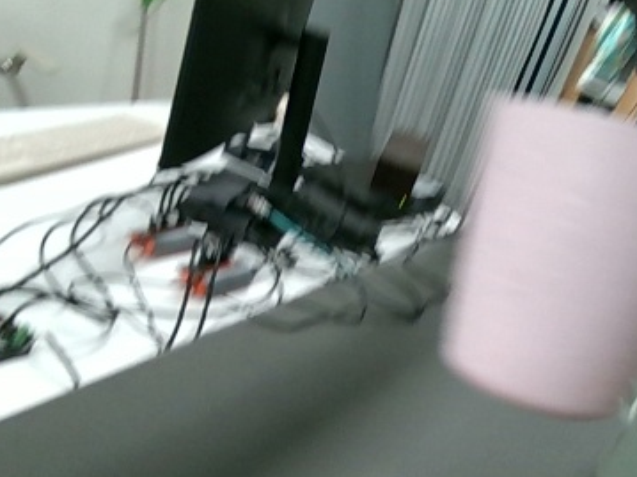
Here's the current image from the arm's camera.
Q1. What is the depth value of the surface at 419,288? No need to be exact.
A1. 1.11 metres

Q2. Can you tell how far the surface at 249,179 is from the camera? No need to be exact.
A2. 1.16 metres

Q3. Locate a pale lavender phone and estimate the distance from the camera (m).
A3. The camera can't see the pale lavender phone from here.

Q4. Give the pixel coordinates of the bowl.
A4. I don't see a bowl.

